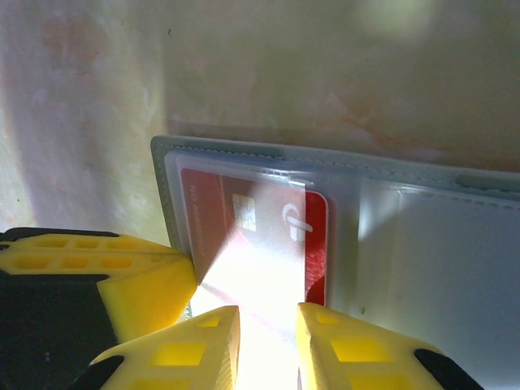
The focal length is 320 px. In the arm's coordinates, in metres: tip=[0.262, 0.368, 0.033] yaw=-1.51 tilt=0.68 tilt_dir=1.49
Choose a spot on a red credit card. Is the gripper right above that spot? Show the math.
Red credit card: at (317, 244)
Spot straight below the gripper: (283, 305)
Error right in the image: about 0.012 m
Error up in the image: about 0.025 m
Image right, in the arm's axes = (cos(yaw), sin(yaw)) = (cos(-1.51), sin(-1.51)) = (0.061, -0.998)
Image up, in the arm's axes = (-sin(yaw), cos(yaw)) = (0.998, 0.061)
Move = error right * image right + error up * image up = 0.012 * (0.061, -0.998) + 0.025 * (0.998, 0.061) = (0.026, -0.010) m
Goal = tip + move = (0.262, 0.368) + (0.026, -0.010) = (0.288, 0.358) m
Length of the move = sqrt(0.026^2 + (-0.010)^2) = 0.028 m
Lined up (within 0.02 m)? 0.028 >= 0.02, so no
